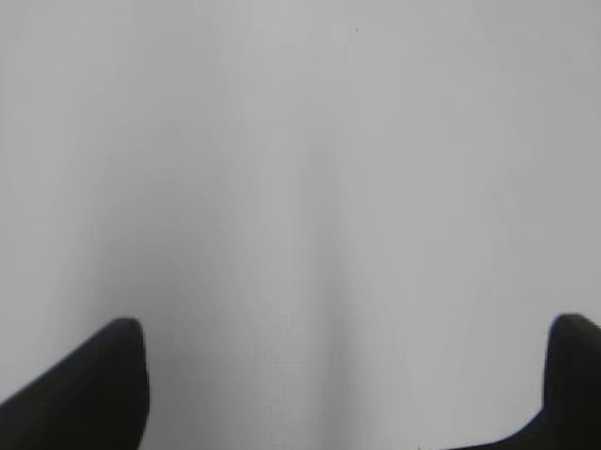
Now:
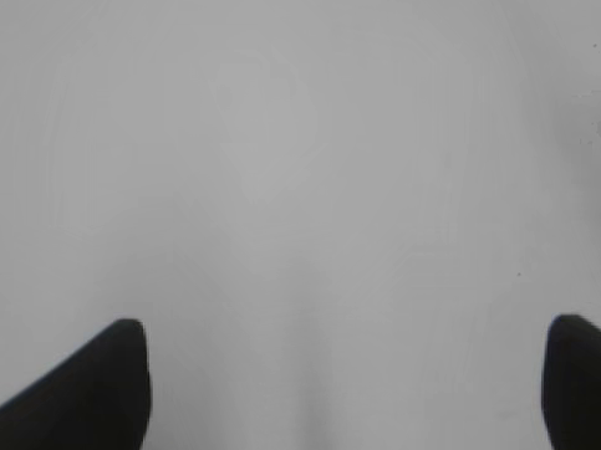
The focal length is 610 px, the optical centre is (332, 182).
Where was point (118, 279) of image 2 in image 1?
[99, 143]
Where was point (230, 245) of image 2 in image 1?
[223, 105]
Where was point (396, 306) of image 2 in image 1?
[409, 179]
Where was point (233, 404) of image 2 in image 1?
[231, 284]
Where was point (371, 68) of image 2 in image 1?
out of view
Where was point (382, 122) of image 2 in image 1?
out of view
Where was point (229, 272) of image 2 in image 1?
[223, 138]
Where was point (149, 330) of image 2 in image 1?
[137, 202]
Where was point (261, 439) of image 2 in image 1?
[262, 321]
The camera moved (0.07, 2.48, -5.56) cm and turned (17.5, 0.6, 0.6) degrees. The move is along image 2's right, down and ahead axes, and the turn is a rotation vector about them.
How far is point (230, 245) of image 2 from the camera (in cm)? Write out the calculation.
Match in image 1: (223, 105)
Lens distortion: small
With the camera's turn undone = (223, 105) rotated by (-17.5, -0.6, -0.6) degrees = (216, 294)
Shift in y = 294 − 245 = 49 px
Pixels from centre = 294 − 182 = 112 px
Depth = (focal length × move down − pixels from centre × move ahead) / shift = (610 × 2.48 − 112 × (-5.56)) / 49 = (1512.8 − (-622.72)) / 49 = 2135.52 / 49 = 43.6 cm
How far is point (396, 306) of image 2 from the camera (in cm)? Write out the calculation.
Match in image 1: (409, 179)
Lens distortion: small
With the camera's turn undone = (409, 179) rotated by (-17.5, -0.6, -0.6) degrees = (407, 370)
Shift in y = 370 − 306 = 64 px
Pixels from centre = 370 − 182 = 188 px
Depth = (focal length × move down − pixels from centre × move ahead) / shift = (610 × 2.48 − 188 × (-5.56)) / 64 = (1512.8 − (-1045.28)) / 64 = 2558.08 / 64 = 40.0 cm
